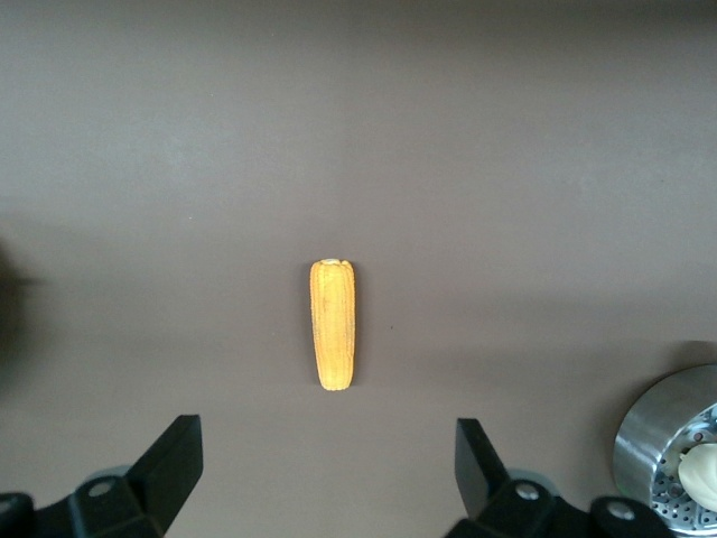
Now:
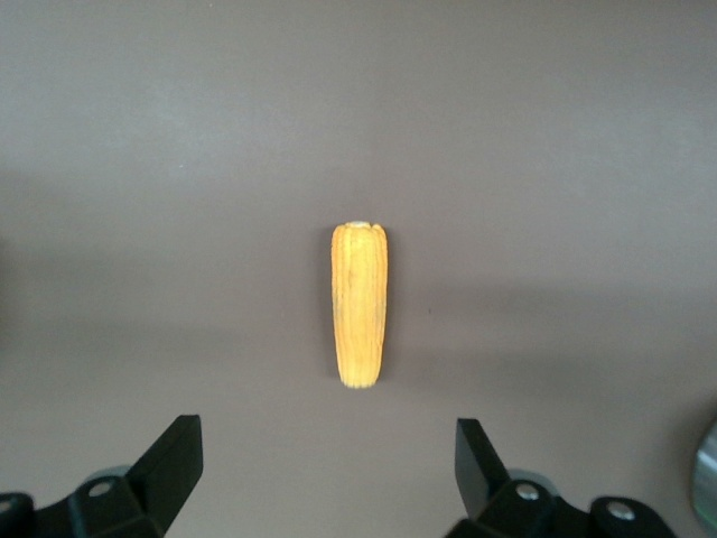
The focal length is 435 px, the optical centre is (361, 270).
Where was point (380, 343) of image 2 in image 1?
[351, 354]
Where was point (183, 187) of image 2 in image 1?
[190, 234]
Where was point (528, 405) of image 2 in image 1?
[475, 401]
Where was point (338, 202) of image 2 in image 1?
[315, 242]
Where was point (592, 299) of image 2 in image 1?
[521, 313]
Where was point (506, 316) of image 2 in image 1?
[453, 329]
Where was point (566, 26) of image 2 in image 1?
[486, 101]
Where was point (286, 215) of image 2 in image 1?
[273, 254]
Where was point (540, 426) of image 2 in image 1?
[486, 418]
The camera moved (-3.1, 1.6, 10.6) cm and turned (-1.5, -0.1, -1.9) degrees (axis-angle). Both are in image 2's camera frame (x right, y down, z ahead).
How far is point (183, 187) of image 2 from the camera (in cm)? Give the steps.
Same point in image 1: (190, 234)
Lens distortion: small
Corrected for the turn = (190, 234) rotated by (1.5, 0.1, 1.9) degrees = (192, 217)
Shift in y = 217 − 187 = 30 px
Pixels from centre = 217 − 270 = -53 px
Depth = (focal length × move down − pixels from centre × move ahead) / shift = (435 × 1.6 − (-53) × 10.6) / 30 = (696 − (-561.8)) / 30 = 1257.8 / 30 = 41.9 cm
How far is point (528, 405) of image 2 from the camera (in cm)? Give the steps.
Same point in image 1: (475, 401)
Lens distortion: small
Corrected for the turn = (475, 401) rotated by (1.5, 0.1, 1.9) degrees = (471, 392)
Shift in x = 471 − 528 = -57 px
Pixels from centre = 471 − 361 = 110 px
Depth = (focal length × move right − pixels from centre × move ahead) / shift = (435 × (-3.1) − 110 × 10.6) / (-57) = (-1348.5 − 1166) / (-57) = -2514.5 / (-57) = 44.1 cm
